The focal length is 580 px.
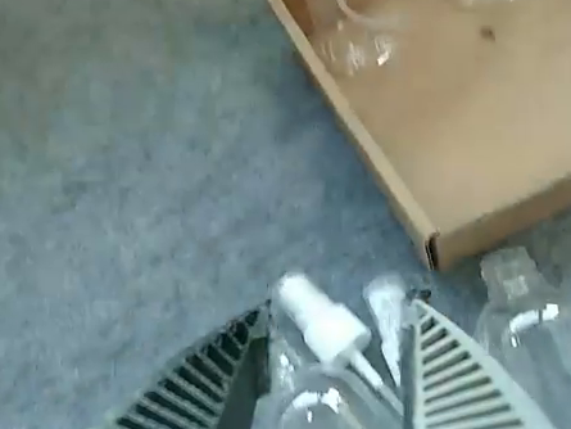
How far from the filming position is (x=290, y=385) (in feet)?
0.77

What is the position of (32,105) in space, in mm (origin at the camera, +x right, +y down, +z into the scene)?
(-146, -63, 339)

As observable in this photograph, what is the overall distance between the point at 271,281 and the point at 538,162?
12.3cm

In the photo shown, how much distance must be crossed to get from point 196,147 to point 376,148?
10.9cm

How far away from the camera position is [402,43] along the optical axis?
283mm

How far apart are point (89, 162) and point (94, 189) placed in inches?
0.69

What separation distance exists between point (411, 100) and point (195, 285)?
0.428 feet

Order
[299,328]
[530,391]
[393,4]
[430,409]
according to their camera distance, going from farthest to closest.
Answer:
[393,4]
[299,328]
[530,391]
[430,409]

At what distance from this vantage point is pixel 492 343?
222 millimetres

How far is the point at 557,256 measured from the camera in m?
0.23

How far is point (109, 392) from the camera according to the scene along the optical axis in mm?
257

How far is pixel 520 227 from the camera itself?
23.0 cm

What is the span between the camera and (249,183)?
278mm

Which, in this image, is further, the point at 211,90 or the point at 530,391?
the point at 211,90

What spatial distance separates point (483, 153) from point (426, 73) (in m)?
0.05

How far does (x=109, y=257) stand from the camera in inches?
11.18

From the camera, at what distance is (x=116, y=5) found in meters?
0.35

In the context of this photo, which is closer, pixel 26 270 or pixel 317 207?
pixel 317 207

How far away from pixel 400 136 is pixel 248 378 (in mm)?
173

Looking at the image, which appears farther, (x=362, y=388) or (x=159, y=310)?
(x=159, y=310)

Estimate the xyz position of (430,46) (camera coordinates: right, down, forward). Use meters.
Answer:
(0.069, -0.079, 0.277)

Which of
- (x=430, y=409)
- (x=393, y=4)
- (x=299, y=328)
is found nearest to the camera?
(x=430, y=409)

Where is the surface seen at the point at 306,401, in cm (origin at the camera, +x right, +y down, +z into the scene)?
(0.8, 7.5, 23.2)
